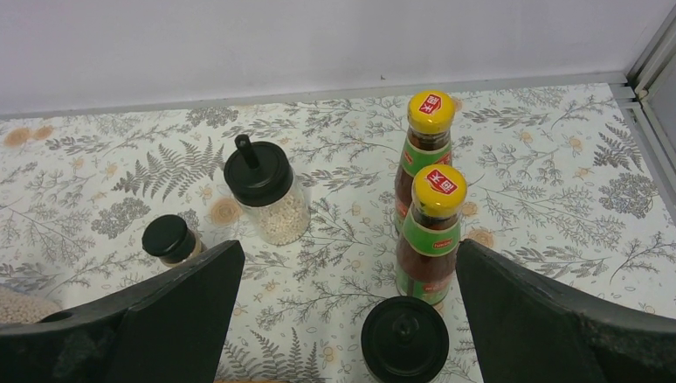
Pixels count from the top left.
The spot at pixel (x=58, y=299) appears at a camera distance of 17.1 in.
The spot at pixel (x=610, y=103) is at a depth of 19.0 in.
The z-distance from the camera to the spot at pixel (x=377, y=358) is 10.1 in.
The depth at the spot at pixel (x=620, y=7) is 17.8 in.
Between the spot at pixel (x=376, y=363) and the spot at pixel (x=141, y=301), the object deeper in the scene is the spot at pixel (x=376, y=363).
The direct distance between the spot at pixel (x=376, y=363) and the spot at pixel (x=648, y=137) works out to 18.5 in.
Along the camera's viewing axis, the spot at pixel (x=648, y=137) is 18.5 in out.
